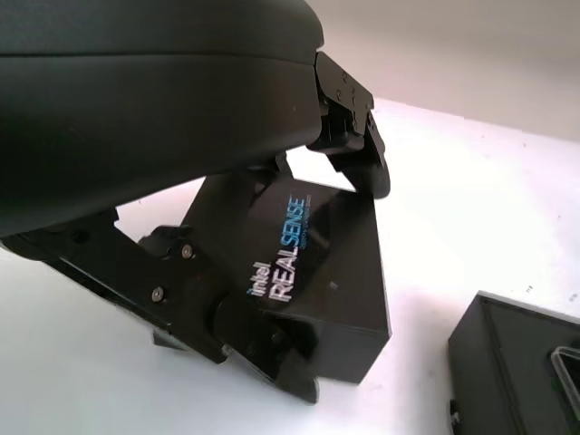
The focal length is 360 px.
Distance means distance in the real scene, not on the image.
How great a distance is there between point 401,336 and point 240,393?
7.9 centimetres

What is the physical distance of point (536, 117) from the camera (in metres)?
0.456

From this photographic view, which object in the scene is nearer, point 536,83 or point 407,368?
point 407,368

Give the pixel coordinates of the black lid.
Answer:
[317, 273]

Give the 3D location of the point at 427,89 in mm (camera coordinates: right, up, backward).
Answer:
(176, 160, -453)

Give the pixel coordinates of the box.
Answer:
[512, 363]

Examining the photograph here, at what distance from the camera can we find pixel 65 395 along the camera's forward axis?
0.124m

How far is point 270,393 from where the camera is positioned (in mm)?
139

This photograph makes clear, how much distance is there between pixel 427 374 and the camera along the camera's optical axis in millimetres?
153

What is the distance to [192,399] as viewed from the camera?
5.17 inches

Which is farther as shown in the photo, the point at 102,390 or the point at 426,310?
the point at 426,310

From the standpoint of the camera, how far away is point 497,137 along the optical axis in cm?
41.2

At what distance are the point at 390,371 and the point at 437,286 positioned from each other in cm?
6.5

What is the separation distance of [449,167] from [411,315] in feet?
0.632

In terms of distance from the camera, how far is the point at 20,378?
126mm

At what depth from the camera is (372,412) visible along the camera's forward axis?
13.7cm

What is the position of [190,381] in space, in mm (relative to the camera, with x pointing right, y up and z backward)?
(-38, -65, -136)

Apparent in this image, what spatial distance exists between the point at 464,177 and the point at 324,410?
0.814 feet

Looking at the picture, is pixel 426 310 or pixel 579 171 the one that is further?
pixel 579 171
